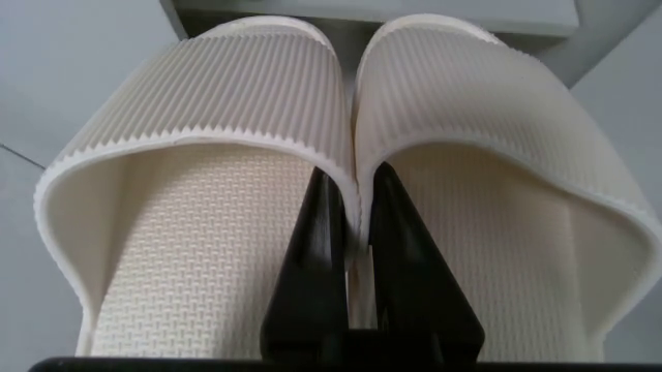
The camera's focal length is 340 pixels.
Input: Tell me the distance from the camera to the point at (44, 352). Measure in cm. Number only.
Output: 54.2
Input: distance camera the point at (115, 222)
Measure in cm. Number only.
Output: 13.8
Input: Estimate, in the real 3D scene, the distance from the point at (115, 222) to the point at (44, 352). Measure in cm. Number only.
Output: 60.3
